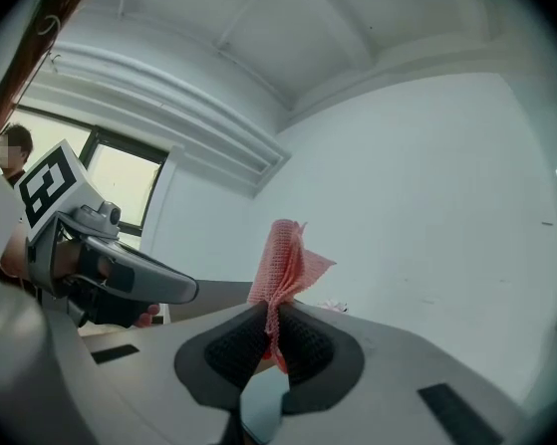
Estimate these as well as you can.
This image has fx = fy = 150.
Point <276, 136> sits two hundred six centimetres from the camera.
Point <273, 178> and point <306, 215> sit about seventy-five centimetres from each other.
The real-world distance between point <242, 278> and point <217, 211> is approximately eighty-two centimetres.
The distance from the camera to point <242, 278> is one hundred sixty-three centimetres.
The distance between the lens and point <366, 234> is eighty-five centimetres.
